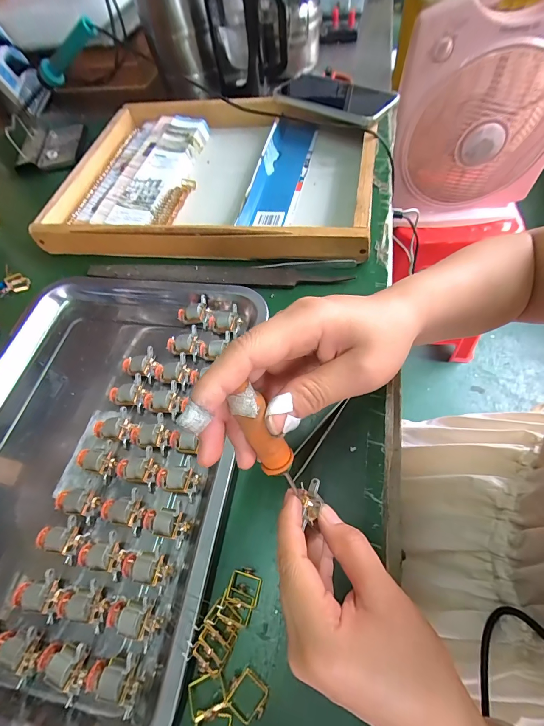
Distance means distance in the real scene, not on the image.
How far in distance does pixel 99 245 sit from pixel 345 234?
0.289 metres

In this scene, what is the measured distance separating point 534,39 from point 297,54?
0.386m

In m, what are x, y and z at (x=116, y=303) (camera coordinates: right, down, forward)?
(-0.172, -0.066, 0.377)

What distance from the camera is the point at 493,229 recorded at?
815 millimetres

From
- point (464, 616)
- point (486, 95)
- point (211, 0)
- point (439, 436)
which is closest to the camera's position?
point (464, 616)

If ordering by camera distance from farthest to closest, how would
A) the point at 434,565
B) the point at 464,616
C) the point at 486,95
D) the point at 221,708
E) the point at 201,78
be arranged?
the point at 201,78 > the point at 486,95 > the point at 434,565 > the point at 464,616 > the point at 221,708

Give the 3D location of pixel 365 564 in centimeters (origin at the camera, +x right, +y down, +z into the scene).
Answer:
(5.0, 10.9, 18.4)

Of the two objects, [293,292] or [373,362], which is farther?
[293,292]

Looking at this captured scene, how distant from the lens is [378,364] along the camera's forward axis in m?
0.167

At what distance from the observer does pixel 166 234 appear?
0.378 m

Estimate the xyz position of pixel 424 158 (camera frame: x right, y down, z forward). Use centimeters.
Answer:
(35.5, -47.3, 79.0)

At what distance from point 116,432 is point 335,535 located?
19.0 cm

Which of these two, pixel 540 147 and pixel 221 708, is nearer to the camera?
pixel 221 708

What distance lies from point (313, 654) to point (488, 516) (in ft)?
0.834

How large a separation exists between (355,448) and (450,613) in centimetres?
22.2

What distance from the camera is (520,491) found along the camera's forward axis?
1.011 feet

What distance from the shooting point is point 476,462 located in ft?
1.208

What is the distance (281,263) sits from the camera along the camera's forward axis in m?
0.368

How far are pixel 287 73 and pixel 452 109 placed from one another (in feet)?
1.047

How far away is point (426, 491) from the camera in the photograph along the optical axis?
1.311 feet

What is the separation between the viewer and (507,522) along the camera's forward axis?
1.007 ft

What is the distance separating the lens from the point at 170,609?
23.2 centimetres

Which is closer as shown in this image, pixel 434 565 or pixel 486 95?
pixel 434 565
